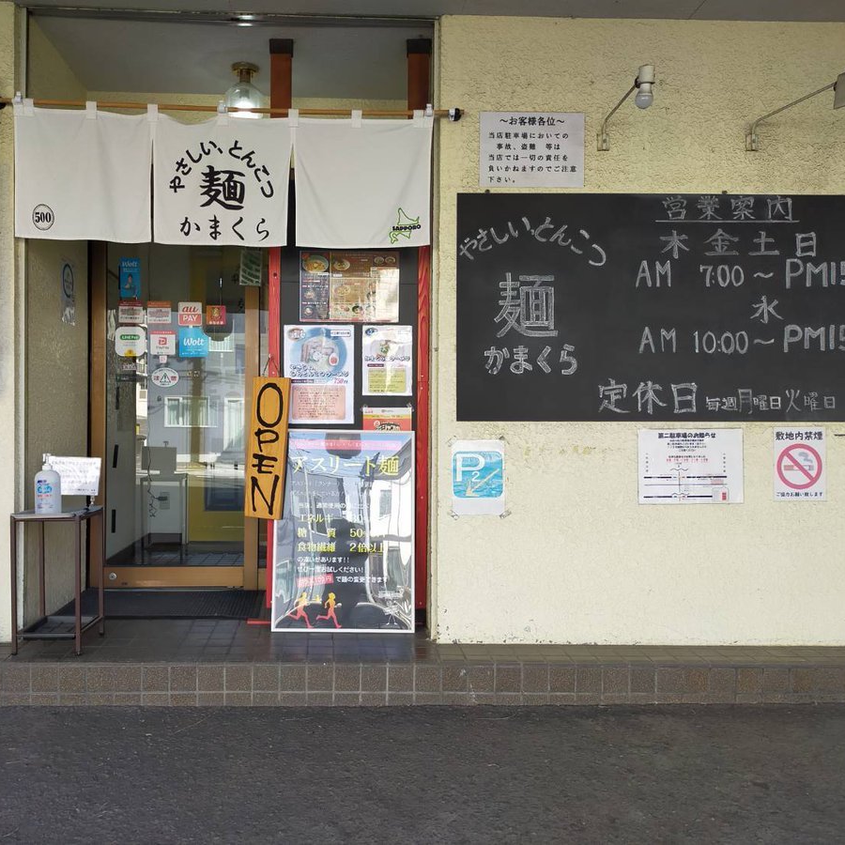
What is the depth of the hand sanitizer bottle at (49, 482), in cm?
427.0
